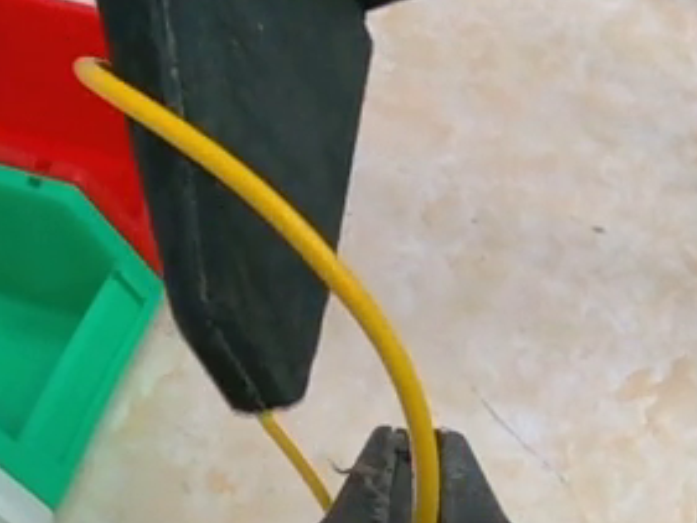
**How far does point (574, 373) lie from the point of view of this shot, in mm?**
It's roughly 533 mm from the lens.

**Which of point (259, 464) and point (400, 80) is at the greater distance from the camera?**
Farther: point (400, 80)

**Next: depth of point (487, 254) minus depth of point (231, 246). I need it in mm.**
About 488 mm.

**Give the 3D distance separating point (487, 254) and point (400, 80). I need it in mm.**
Estimated: 146 mm.

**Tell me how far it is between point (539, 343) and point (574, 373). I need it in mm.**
Estimated: 23 mm.

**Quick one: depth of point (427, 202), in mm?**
600 mm, roughly.

